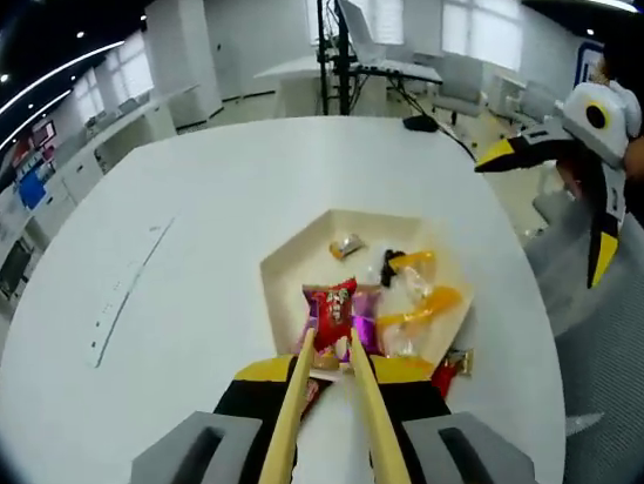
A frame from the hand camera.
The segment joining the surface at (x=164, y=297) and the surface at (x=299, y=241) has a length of 197 mm.
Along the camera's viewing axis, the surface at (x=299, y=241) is 285 mm out.
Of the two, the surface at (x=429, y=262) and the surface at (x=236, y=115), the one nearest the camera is the surface at (x=429, y=262).
